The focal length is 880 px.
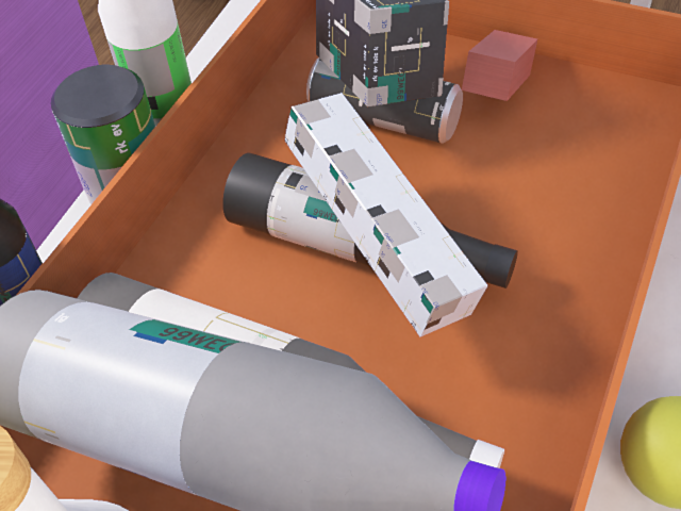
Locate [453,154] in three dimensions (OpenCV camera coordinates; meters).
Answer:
(0.101, -0.089, 0.779)

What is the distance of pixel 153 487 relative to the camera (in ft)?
1.95

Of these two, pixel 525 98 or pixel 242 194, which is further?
pixel 525 98

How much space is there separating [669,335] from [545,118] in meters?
0.25

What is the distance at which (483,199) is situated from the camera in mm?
743

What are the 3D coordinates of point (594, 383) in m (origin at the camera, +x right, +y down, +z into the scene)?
(0.181, 0.092, 0.626)

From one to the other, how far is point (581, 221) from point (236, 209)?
28.2cm

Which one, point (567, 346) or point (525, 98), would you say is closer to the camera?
point (567, 346)

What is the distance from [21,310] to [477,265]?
31.9cm

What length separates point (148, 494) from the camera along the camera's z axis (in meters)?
0.59

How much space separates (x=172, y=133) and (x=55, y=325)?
266mm

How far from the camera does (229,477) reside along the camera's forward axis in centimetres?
44.2

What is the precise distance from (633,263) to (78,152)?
1.477ft

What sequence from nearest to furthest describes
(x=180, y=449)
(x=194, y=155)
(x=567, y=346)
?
(x=180, y=449) → (x=567, y=346) → (x=194, y=155)

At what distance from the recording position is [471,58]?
767mm

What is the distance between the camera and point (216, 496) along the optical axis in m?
0.46

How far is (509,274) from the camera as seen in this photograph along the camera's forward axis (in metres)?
0.65

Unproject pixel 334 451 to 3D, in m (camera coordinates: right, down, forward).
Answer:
(-0.003, 0.094, 0.419)

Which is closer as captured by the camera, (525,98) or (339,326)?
(339,326)

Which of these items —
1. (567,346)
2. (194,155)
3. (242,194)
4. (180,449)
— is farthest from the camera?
(194,155)

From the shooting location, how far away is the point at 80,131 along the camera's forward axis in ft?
2.23

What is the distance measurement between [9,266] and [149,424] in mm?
211

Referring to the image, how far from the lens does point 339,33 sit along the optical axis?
726mm
